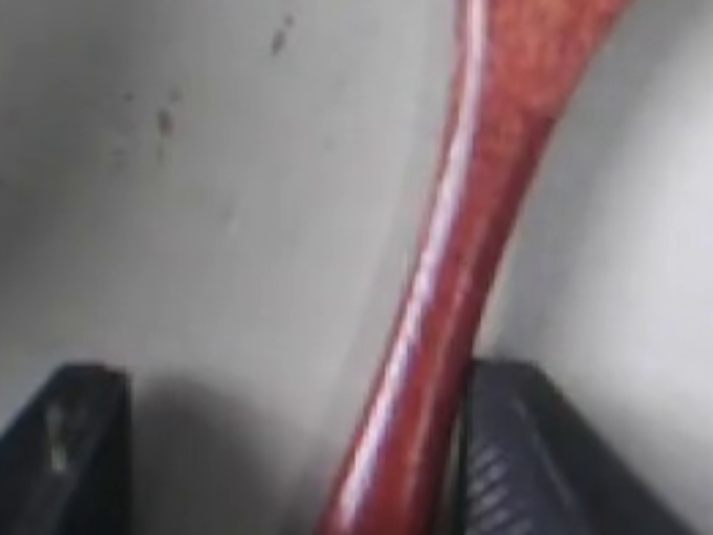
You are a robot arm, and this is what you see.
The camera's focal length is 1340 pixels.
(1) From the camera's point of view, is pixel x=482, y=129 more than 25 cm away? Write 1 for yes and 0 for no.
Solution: 0
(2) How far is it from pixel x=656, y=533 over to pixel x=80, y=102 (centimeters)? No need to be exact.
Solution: Going straight from pixel x=656, y=533 to pixel x=80, y=102 covers 6 cm.
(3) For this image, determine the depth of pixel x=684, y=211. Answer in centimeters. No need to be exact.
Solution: The estimated depth of pixel x=684, y=211 from the camera is 12 cm.
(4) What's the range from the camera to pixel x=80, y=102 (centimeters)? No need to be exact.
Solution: Relative to the camera, pixel x=80, y=102 sits at a depth of 12 cm.
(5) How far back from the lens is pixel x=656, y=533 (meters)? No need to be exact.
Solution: The camera sees pixel x=656, y=533 at a depth of 0.09 m.
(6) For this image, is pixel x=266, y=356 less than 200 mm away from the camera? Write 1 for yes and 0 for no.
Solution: 1
